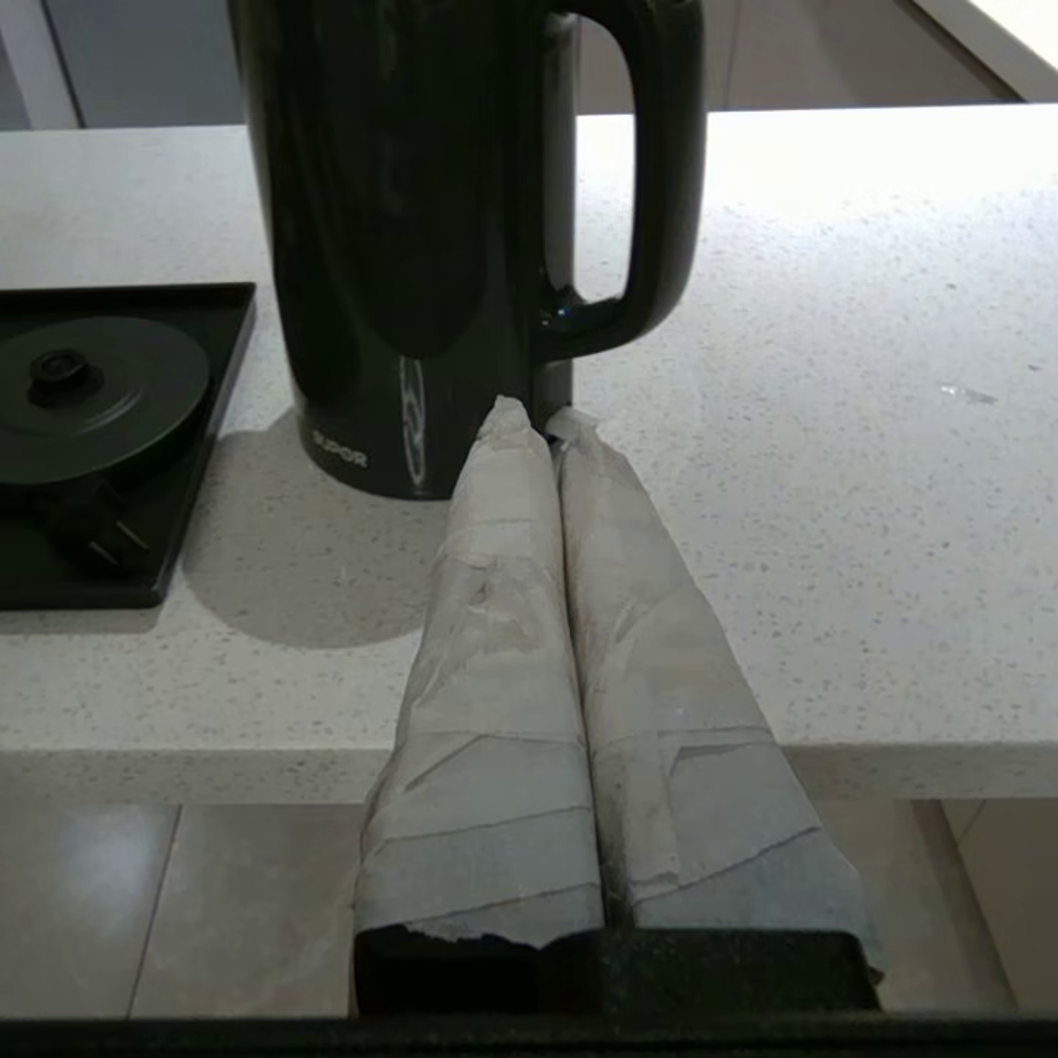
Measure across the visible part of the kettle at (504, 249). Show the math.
True span ~ 16.5 cm
Edges: (269, 249), (695, 249)
Apparent span = 695 - 269 = 426 px
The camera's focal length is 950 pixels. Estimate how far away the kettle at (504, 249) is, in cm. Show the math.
Distance = focal length * true span / apparent span = 950 * 16.5 / 426 = 36.8 cm
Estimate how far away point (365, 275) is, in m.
0.36
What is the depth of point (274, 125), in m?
0.34
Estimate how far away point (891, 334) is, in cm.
51.4
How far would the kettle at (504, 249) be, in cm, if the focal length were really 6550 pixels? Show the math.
Distance = focal length * true span / apparent span = 6550 * 16.5 / 426 = 253.7 cm
